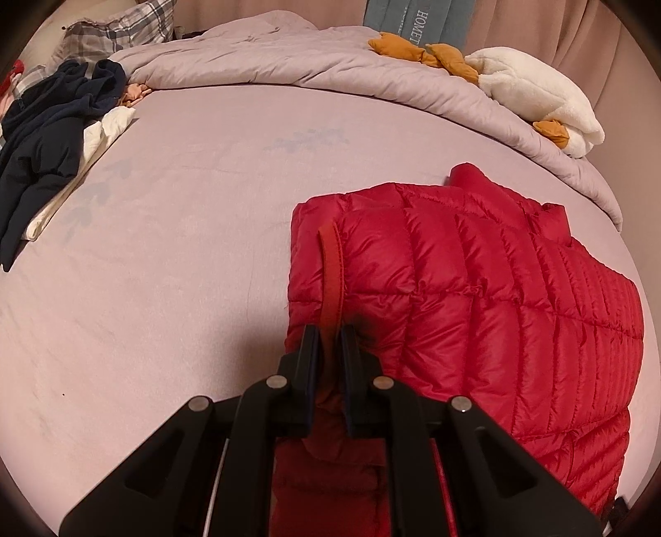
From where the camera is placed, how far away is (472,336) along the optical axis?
109 mm

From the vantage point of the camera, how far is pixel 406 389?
0.071 m

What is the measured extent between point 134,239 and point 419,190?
0.250 meters

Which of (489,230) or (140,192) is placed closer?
(489,230)

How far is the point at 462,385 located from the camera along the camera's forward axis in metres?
0.102

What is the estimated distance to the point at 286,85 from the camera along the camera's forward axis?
400mm

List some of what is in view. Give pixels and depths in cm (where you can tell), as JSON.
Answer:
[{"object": "grey duvet", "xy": [289, 70], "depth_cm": 36.9}, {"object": "pink bed sheet", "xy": [186, 247], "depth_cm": 17.9}, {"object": "plaid pillow", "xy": [120, 28]}]

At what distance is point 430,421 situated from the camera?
6.4cm

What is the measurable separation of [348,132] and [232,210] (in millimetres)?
199

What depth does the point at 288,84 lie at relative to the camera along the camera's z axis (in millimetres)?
404

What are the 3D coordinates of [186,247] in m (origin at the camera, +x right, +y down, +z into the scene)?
(-0.116, -0.019, 0.179)

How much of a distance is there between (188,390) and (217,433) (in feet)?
0.285

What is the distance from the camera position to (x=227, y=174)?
0.231 metres

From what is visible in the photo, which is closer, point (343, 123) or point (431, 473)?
point (431, 473)

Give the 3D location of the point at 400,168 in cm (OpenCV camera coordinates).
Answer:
(8.1, -12.0, 27.3)

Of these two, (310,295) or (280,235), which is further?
(280,235)

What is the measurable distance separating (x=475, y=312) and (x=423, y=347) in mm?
36

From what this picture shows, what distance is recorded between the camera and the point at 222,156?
0.809ft
